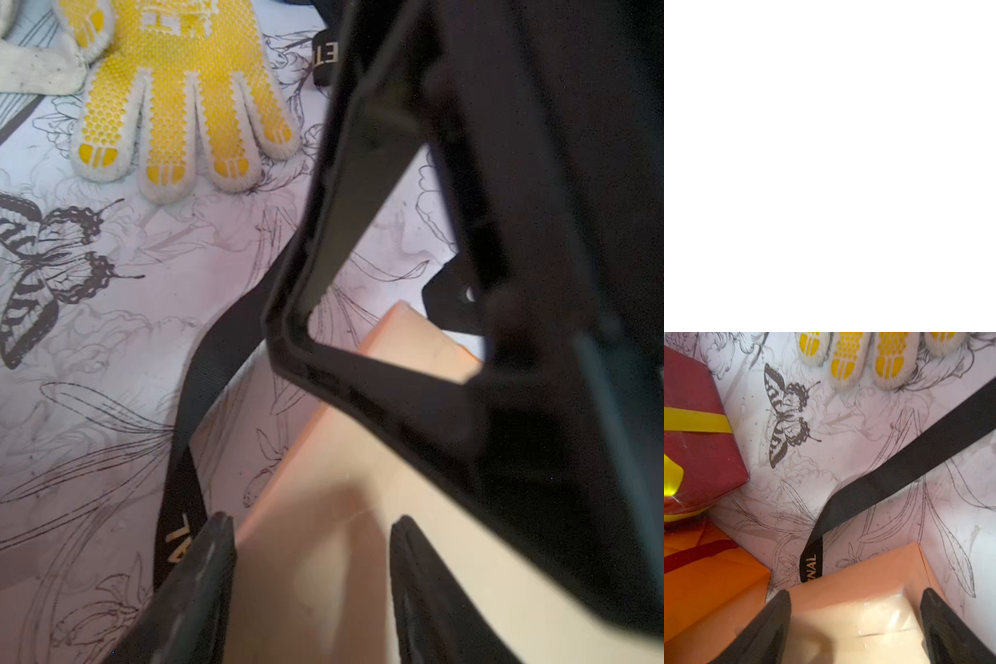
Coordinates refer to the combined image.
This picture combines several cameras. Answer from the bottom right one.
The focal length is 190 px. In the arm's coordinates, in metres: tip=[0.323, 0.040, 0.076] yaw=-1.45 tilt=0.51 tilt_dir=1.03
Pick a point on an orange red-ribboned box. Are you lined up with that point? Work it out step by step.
Orange red-ribboned box: at (680, 591)
Going straight down, the gripper lands at: (889, 546)
Error right in the image ≈ -0.164 m
Error up in the image ≈ -0.038 m
Image right, in the arm's axes = (cos(yaw), sin(yaw)) = (cos(-1.45), sin(-1.45)) = (0.121, -0.993)
Image up, in the arm's axes = (-sin(yaw), cos(yaw)) = (0.993, 0.121)
Move = error right * image right + error up * image up = -0.164 * (0.121, -0.993) + (-0.038) * (0.993, 0.121) = (-0.058, 0.158) m
Goal = tip + move = (0.323, 0.040) + (-0.058, 0.158) = (0.265, 0.198) m
Length of the move = sqrt((-0.058)^2 + 0.158^2) = 0.168 m
Lined up (within 0.02 m)? 0.168 >= 0.02, so no
